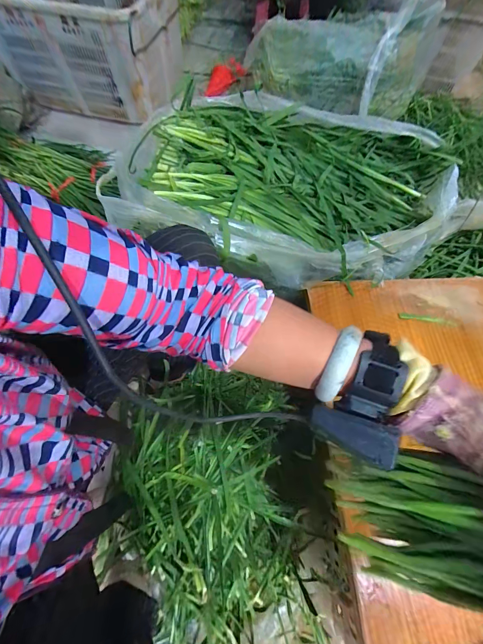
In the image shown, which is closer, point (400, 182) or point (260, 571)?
point (260, 571)

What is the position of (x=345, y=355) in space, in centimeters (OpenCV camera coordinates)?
(8.2, 2.7, 22.9)

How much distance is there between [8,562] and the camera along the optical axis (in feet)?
0.646

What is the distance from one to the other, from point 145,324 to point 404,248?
493 millimetres

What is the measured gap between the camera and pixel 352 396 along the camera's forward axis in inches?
9.50

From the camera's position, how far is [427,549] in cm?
23.2

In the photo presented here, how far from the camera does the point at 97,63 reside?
108.4 centimetres

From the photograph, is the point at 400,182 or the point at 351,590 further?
the point at 400,182

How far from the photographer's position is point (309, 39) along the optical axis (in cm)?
88.0

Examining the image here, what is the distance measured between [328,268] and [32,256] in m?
0.425

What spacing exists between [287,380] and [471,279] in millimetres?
464

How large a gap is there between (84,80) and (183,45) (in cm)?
70.6

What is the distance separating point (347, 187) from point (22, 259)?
557mm

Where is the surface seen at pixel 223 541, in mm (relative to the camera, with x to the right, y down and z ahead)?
(-31, 368, 487)

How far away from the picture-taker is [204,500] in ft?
1.601

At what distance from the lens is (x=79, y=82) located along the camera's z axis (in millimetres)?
1255

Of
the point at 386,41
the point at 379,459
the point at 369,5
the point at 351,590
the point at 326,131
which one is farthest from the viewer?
the point at 369,5

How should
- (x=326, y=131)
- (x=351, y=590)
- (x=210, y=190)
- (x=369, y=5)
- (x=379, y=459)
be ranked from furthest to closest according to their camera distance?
(x=369, y=5)
(x=326, y=131)
(x=210, y=190)
(x=351, y=590)
(x=379, y=459)

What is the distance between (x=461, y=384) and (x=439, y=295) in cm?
35.5

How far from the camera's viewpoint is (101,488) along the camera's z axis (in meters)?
0.572

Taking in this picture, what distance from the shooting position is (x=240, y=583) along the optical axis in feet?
1.569

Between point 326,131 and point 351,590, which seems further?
point 326,131

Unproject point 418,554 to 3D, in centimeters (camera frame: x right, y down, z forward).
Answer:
(14.2, 18.6, 23.3)
